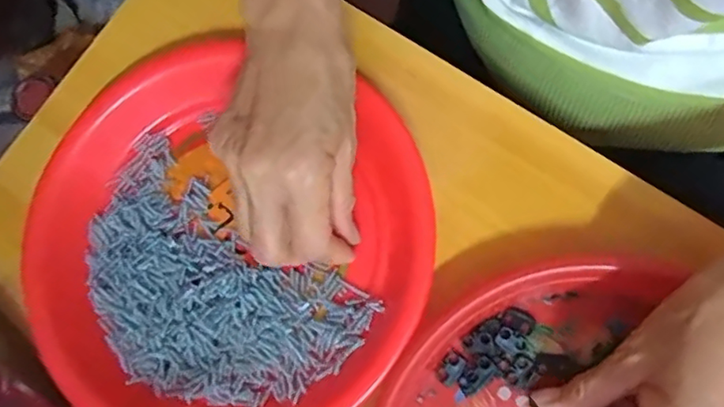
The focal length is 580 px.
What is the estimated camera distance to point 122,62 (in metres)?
0.393

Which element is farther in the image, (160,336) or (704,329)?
(160,336)

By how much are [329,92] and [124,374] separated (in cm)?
20.2

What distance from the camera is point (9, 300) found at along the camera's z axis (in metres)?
0.377

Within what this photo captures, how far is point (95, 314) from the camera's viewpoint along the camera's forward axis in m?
0.358

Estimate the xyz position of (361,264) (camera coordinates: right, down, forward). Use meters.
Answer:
(0.000, 0.035, 0.337)

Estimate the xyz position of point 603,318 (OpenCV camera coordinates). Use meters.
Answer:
(0.135, 0.065, 0.311)

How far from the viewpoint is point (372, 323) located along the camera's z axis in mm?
324

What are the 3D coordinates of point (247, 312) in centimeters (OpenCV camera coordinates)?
(-6.3, 6.1, 33.7)

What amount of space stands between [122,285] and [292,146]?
154 millimetres

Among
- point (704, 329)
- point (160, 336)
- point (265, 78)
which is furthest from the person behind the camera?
point (160, 336)

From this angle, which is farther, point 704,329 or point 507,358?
point 507,358

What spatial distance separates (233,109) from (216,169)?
8.0cm

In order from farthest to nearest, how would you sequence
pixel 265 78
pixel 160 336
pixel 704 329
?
pixel 160 336 > pixel 265 78 > pixel 704 329

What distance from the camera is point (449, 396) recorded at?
1.046 feet

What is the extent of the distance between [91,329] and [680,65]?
37.0 cm

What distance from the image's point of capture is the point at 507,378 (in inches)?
12.25

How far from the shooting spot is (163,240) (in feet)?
1.161

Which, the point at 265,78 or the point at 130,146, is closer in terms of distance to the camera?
the point at 265,78

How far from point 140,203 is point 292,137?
0.141 metres

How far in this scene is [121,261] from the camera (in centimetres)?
35.8

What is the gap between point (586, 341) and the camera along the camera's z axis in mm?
310
